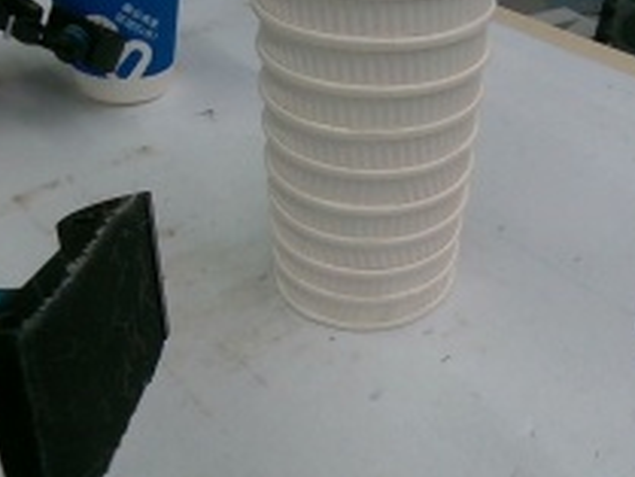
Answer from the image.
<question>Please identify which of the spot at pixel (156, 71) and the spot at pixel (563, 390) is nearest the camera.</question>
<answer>spot at pixel (563, 390)</answer>
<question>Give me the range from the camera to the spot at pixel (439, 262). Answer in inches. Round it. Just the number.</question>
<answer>10</answer>
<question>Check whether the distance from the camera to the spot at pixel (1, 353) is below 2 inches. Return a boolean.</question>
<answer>False</answer>
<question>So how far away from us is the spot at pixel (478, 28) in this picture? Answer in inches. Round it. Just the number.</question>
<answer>8</answer>
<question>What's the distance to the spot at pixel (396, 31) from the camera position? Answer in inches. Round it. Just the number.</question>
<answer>7</answer>
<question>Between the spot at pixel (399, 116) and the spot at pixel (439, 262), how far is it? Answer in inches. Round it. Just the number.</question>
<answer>3</answer>
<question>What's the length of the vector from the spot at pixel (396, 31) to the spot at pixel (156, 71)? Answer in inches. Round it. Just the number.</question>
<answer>10</answer>
